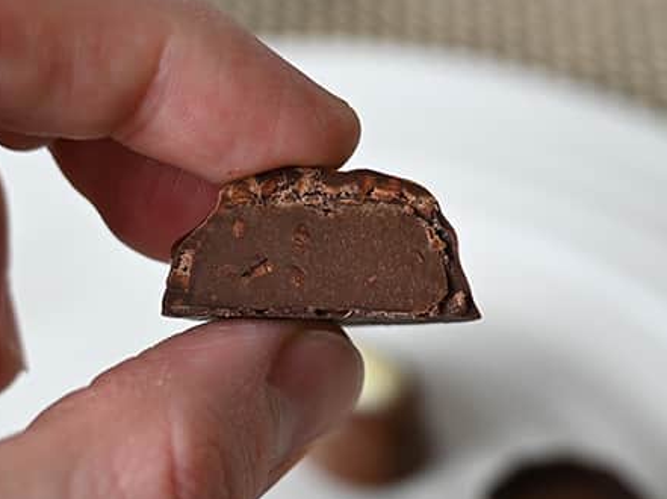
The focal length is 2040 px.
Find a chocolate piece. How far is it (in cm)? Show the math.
Location: (319, 250)
Edges: (171, 250), (459, 254)
Size in pixels = sqrt((459 - 171)^2 + (254 - 250)^2) = 288 px
Actual size ≈ 3.0 cm
Distance from the camera = focal length * actual size / size in pixels = 2040 * 3.0 / 288 = 21.2 cm
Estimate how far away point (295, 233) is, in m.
0.212
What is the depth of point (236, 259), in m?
0.211
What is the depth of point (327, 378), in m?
0.214
